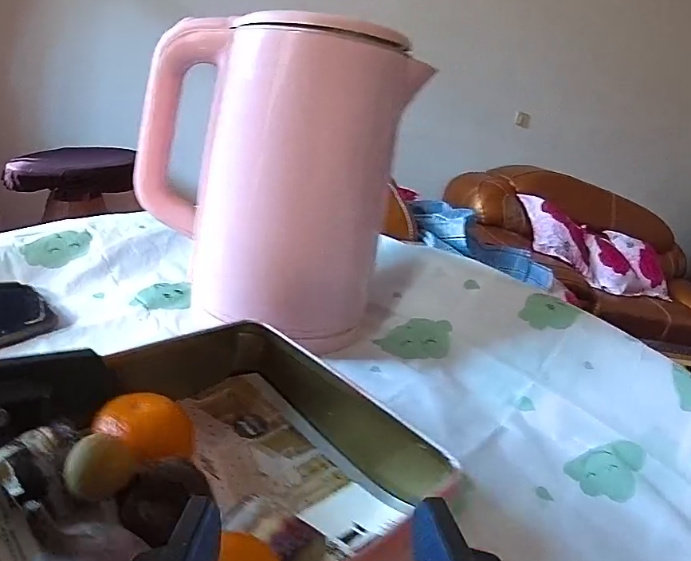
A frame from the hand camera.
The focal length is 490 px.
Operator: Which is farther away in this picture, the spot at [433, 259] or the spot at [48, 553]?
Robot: The spot at [433, 259].
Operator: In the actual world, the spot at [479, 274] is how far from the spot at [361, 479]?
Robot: 23.3cm.
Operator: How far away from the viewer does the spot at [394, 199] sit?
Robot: 128.4cm.
